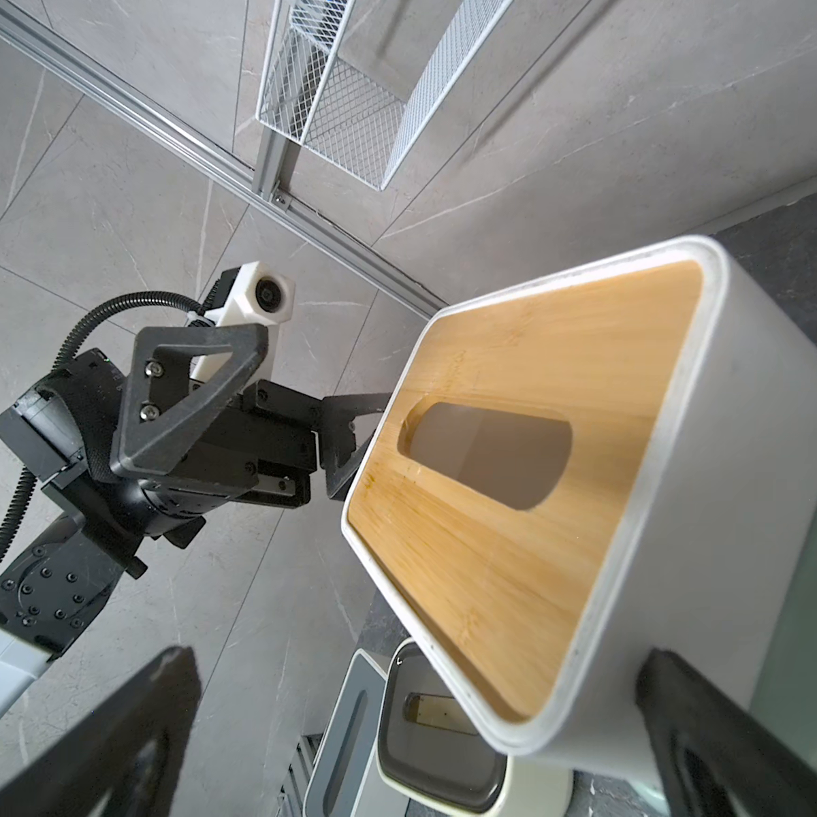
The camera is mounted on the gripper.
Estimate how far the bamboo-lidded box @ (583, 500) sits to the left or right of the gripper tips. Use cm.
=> Right 4 cm
